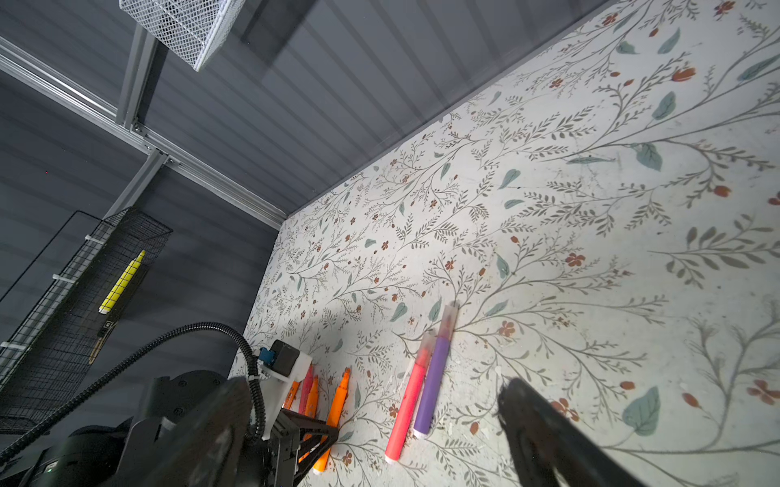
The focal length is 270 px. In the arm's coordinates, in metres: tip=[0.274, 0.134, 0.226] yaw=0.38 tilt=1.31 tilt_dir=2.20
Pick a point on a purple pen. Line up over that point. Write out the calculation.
Purple pen: pixel (434, 376)
Where the gripper would land: (559, 451)
Error right in the image ≈ -0.094 m
Error up in the image ≈ 0.070 m
Image right, in the arm's axes = (cos(yaw), sin(yaw)) = (cos(0.38), sin(0.38)) = (0.929, 0.371)
Image up, in the arm's axes = (-sin(yaw), cos(yaw)) = (-0.371, 0.929)
Move = error right × image right + error up × image up = -0.094 × (0.929, 0.371) + 0.070 × (-0.371, 0.929) = (-0.113, 0.030) m
Goal = tip + move = (0.274, 0.134) + (-0.113, 0.030) = (0.161, 0.164) m
Length of the move = √((-0.113)² + 0.030²) = 0.117 m
Already lined up (within 0.02 m)? 0.117 ≥ 0.02, so no
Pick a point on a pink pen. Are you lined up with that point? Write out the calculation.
Pink pen: pixel (429, 339)
Where the gripper would land: (559, 451)
Error right in the image ≈ -0.095 m
Error up in the image ≈ 0.110 m
Image right, in the arm's axes = (cos(yaw), sin(yaw)) = (cos(0.38), sin(0.38)) = (0.929, 0.371)
Image up, in the arm's axes = (-sin(yaw), cos(yaw)) = (-0.371, 0.929)
Move = error right × image right + error up × image up = -0.095 × (0.929, 0.371) + 0.110 × (-0.371, 0.929) = (-0.129, 0.067) m
Goal = tip + move = (0.274, 0.134) + (-0.129, 0.067) = (0.145, 0.201) m
Length of the move = √((-0.129)² + 0.067²) = 0.145 m
Lined up (within 0.02 m)? 0.145 ≥ 0.02, so no
